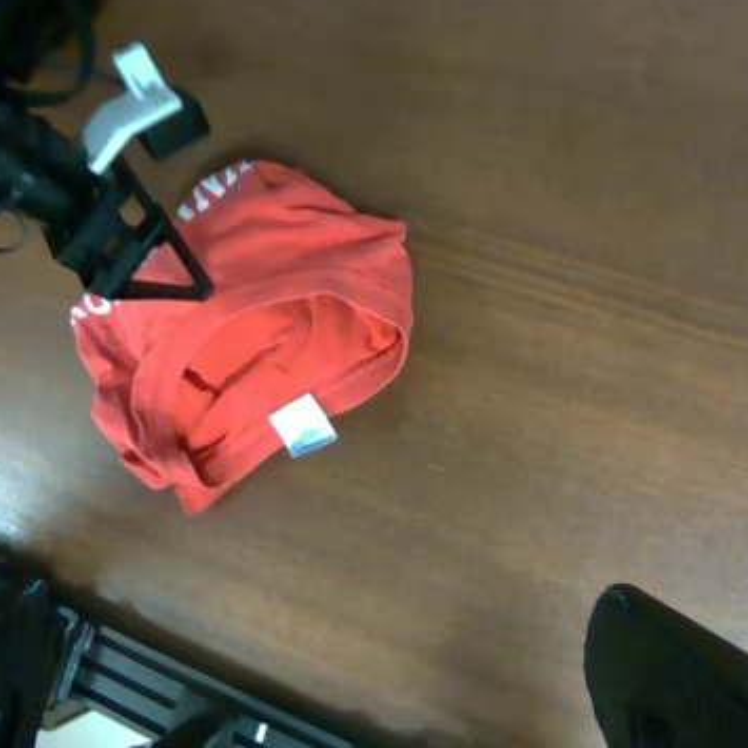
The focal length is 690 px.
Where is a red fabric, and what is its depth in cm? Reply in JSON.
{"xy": [300, 327], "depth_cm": 46.6}
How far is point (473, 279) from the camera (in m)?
0.493
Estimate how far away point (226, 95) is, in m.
0.575
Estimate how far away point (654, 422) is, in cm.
44.6
